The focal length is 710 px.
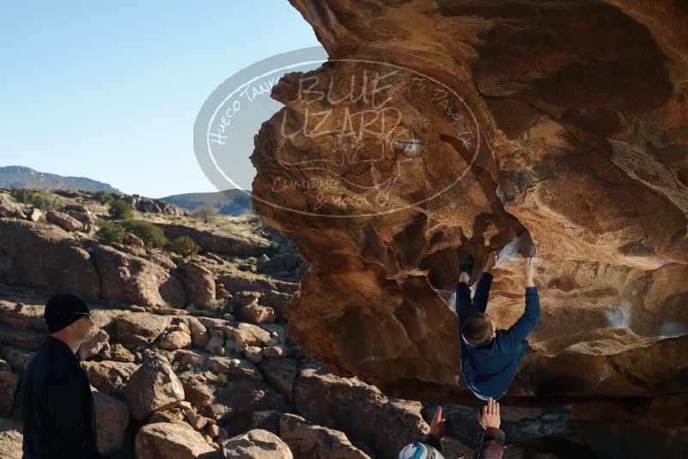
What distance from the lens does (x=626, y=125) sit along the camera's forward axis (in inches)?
220

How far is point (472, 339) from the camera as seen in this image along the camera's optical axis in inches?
216

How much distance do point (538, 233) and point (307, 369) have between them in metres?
16.7

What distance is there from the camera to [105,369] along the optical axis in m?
20.3

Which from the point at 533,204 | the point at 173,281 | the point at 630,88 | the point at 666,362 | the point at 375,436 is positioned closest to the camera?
the point at 630,88

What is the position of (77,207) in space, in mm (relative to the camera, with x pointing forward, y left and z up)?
(29125, 10870, 894)

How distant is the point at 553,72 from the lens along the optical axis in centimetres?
562

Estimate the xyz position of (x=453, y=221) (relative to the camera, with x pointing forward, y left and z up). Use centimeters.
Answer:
(845, -129, 10)

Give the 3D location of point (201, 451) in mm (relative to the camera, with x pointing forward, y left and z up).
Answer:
(17234, 3444, -5364)

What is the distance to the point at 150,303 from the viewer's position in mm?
23797

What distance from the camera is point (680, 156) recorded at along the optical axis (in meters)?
5.57

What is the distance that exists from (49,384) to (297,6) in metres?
3.80

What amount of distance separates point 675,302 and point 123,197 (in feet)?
119

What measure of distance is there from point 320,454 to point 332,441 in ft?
1.56

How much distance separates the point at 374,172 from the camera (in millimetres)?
8344

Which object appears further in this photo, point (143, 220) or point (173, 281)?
point (143, 220)

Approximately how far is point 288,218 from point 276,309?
16.2m

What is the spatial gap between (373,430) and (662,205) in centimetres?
1557

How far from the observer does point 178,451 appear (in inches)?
675

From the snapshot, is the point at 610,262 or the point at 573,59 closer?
the point at 573,59

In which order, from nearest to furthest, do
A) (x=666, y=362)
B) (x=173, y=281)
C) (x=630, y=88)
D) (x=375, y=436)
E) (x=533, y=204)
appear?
(x=630, y=88) < (x=533, y=204) < (x=666, y=362) < (x=375, y=436) < (x=173, y=281)

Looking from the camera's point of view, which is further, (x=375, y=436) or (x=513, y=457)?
(x=375, y=436)

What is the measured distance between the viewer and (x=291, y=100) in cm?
735
